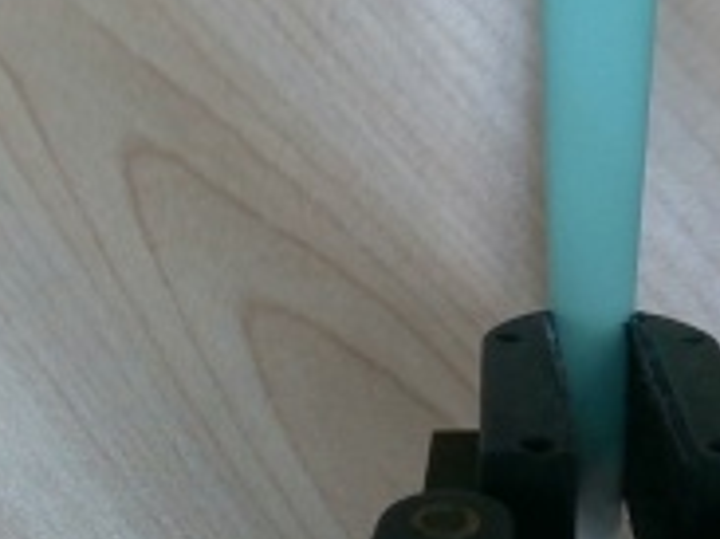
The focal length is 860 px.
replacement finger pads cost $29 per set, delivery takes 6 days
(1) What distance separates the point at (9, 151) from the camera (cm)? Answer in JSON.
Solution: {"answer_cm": 13.3}
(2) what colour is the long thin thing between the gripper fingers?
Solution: Teal, or mint green
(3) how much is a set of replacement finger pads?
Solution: A set of replacement finger pads costs $29.
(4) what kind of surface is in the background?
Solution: It's a light surface with a wood-grain pattern.
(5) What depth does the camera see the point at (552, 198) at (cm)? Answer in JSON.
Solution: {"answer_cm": 9.2}
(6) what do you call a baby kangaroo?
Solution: A joey
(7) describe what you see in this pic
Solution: A black gripper has its two fingers on either side of a long, smooth teal strip, above a pale wood-grain surface.
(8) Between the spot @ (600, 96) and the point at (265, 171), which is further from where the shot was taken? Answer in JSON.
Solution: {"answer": "point at (265, 171)"}
